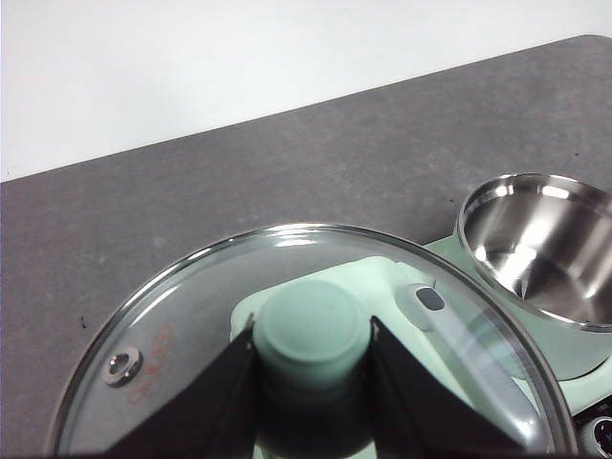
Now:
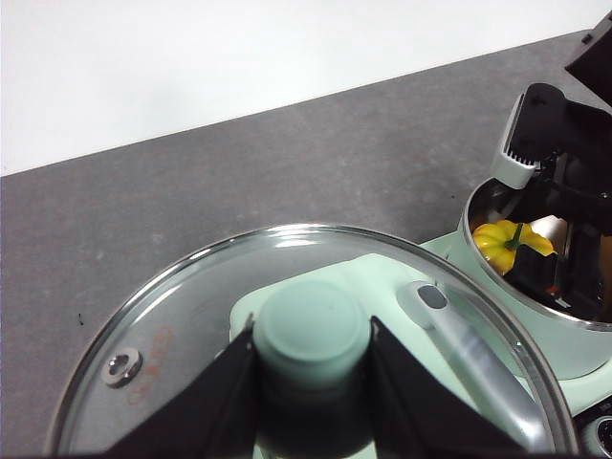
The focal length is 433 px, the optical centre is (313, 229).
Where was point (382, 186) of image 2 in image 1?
[381, 190]
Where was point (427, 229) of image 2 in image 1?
[426, 232]
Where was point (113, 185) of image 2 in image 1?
[114, 189]
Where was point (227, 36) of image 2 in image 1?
[227, 43]
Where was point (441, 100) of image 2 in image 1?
[439, 105]
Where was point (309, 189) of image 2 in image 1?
[309, 194]
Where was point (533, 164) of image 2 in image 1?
moved
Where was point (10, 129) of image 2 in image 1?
[13, 135]
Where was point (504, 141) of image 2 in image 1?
moved
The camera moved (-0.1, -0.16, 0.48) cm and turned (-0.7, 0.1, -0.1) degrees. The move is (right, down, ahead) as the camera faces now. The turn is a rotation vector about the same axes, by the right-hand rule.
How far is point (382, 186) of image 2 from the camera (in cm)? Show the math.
Same point in image 1: (381, 190)
Lens distortion: small
With the camera's turn undone = (381, 190) rotated by (0.7, -0.1, 0.1) degrees = (380, 185)
Disparity in x = 380 − 382 = -2 px, too small to triangulate
Depth ≈ 57.6 cm
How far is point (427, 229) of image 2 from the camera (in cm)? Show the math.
Same point in image 1: (426, 232)
Lens distortion: small
With the camera's turn undone = (426, 232) rotated by (0.7, -0.1, 0.1) degrees = (425, 227)
Disparity in x = 425 − 427 = -2 px, too small to triangulate
Depth ≈ 52.6 cm
